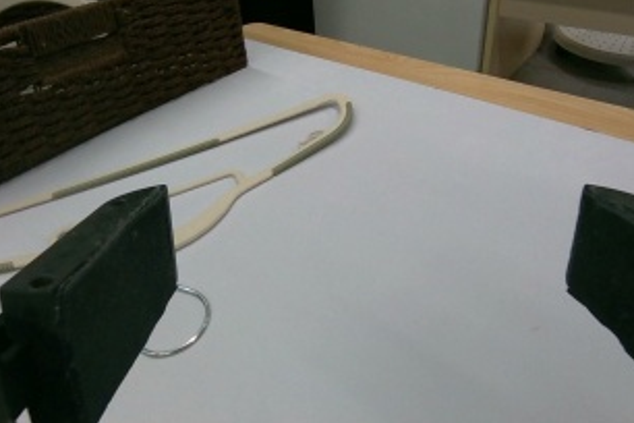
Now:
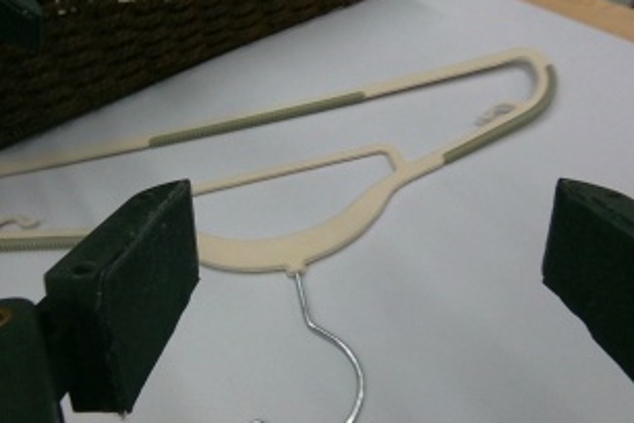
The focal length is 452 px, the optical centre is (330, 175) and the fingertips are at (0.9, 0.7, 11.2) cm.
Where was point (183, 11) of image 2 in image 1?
[73, 98]
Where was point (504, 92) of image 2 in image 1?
[319, 123]
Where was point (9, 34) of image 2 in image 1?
out of view
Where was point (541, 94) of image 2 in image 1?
[341, 121]
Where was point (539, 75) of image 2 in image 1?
[342, 109]
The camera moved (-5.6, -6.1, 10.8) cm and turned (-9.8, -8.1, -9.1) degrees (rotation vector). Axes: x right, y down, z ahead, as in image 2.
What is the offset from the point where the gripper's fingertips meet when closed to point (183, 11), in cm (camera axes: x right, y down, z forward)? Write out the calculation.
In image 1: (73, 98)
Lens distortion: small
Without the rotation = (73, 98) rotated by (9.8, 8.1, 9.1) degrees = (162, -12)
Shift in y = -12 - 11 = -23 px
Pixels from centre = -12 - 175 = -187 px
Depth = (focal length × move down - pixels from centre × move ahead) / shift = (452 × (-6.1) - (-187) × 10.8) / (-23) = (-2757.2 - (-2019.6)) / (-23) = -737.6 / (-23) = 32.1 cm
Right of the camera ≈ -10.6 cm
Down from the camera ≈ -11.8 cm
Offset = (right, down, depth) - fingertips = (-10.6, -11.8, 32.1) - (0.9, 0.7, 11.2) = (-11.5, -12.5, 20.9) cm
Between the fingers? no
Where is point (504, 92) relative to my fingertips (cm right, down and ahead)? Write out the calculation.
In image 1: (319, 123)
Lens distortion: small
Without the rotation = (319, 123) rotated by (9.8, 8.1, 9.1) degrees = (399, 46)
Shift in x = 399 - 504 = -105 px
Pixels from centre = 399 - 330 = 69 px
Depth = (focal length × move right - pixels from centre × move ahead) / shift = (452 × (-5.6) - 69 × 10.8) / (-105) = (-2531.2 - 745.2) / (-105) = -3276.4 / (-105) = 31.2 cm
Right of the camera = (x - centre x) × depth / focal length = (504 - 330) × 31.2 / 452 = 12.0 cm
Down from the camera = (y - centre y) × depth / focal length = (92 - 175) × 31.2 / 452 = -5.7 cm
Offset = (right, down, depth) - fingertips = (12.0, -5.7, 31.2) - (0.9, 0.7, 11.2) = (11.1, -6.4, 20.0) cm
Between the fingers? no
